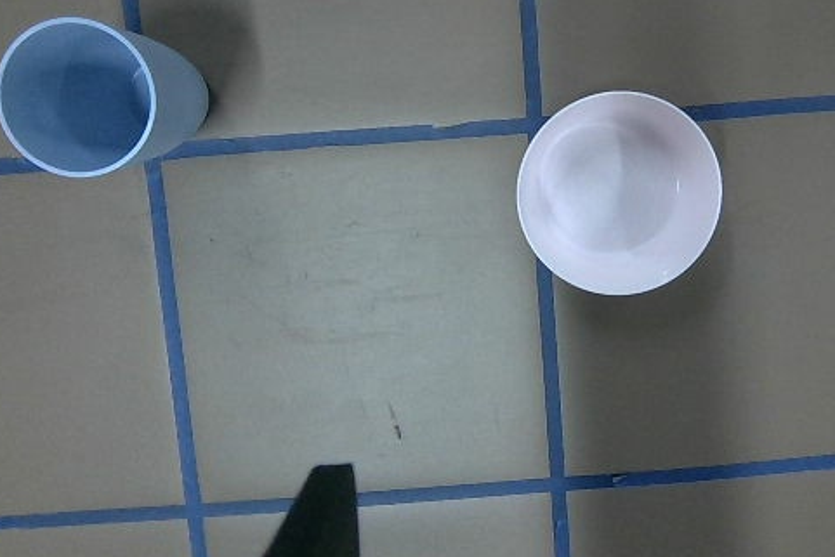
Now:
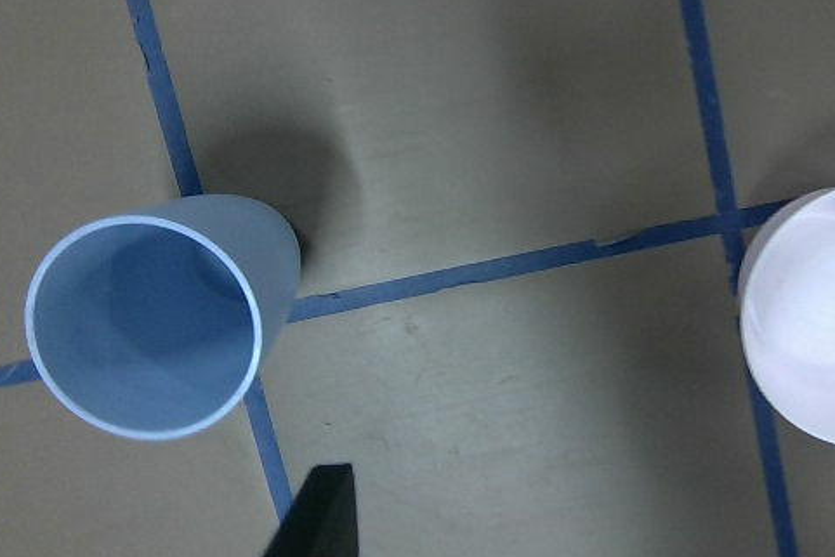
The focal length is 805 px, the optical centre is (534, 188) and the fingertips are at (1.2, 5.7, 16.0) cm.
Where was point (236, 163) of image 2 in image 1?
[171, 30]
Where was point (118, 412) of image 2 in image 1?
[48, 159]
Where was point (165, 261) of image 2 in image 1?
[104, 84]
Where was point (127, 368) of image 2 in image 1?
[61, 142]
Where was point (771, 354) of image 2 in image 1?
[547, 225]
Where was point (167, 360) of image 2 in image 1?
[90, 147]
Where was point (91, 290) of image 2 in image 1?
[47, 83]
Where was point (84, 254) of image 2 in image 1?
[46, 50]
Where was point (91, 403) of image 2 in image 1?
[28, 146]
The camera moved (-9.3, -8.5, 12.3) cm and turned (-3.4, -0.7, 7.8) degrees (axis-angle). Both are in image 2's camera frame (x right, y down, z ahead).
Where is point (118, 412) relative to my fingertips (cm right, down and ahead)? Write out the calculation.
Same point in image 1: (48, 159)
Lens distortion: small
With the camera's turn undone = (48, 159) rotated by (3.4, 0.7, -7.8) degrees = (58, 177)
Disparity in y = 177 - 412 = -235 px
Pixels from centre = 177 - 188 = -11 px
Depth = (focal length * move down - pixels from centre * move ahead) / disparity = (805 * (-8.5) - (-11) * 12.3) / (-235) = (-6842.5 - (-135.3)) / (-235) = -6707.2 / (-235) = 28.5 cm
Right of the camera = (x - centre x) * depth / focal length = (118 - 534) * 28.5 / 805 = -14.7 cm
Down from the camera = (y - centre y) * depth / focal length = (412 - 188) * 28.5 / 805 = 7.9 cm
Offset = (right, down, depth) - fingertips = (-14.7, 7.9, 28.5) - (1.2, 5.7, 16.0) = (-15.9, 2.2, 12.5) cm
Between the fingers? no
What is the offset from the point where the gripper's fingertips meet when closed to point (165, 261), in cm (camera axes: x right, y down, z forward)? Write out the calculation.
Same point in image 1: (104, 84)
Lens distortion: small
With the camera's turn undone = (104, 84) rotated by (3.4, 0.7, -7.8) degrees = (100, 95)
Disparity in y = 95 - 261 = -166 px
Pixels from centre = 95 - 188 = -93 px
Depth = (focal length * move down - pixels from centre * move ahead) / disparity = (805 * (-8.5) - (-93) * 12.3) / (-166) = (-6842.5 - (-1143.9)) / (-166) = -5698.6 / (-166) = 34.3 cm
Right of the camera = (x - centre x) * depth / focal length = (165 - 534) * 34.3 / 805 = -15.7 cm
Down from the camera = (y - centre y) * depth / focal length = (261 - 188) * 34.3 / 805 = 3.1 cm
Offset = (right, down, depth) - fingertips = (-15.7, 3.1, 34.3) - (1.2, 5.7, 16.0) = (-16.9, -2.6, 18.3) cm
Between the fingers? no
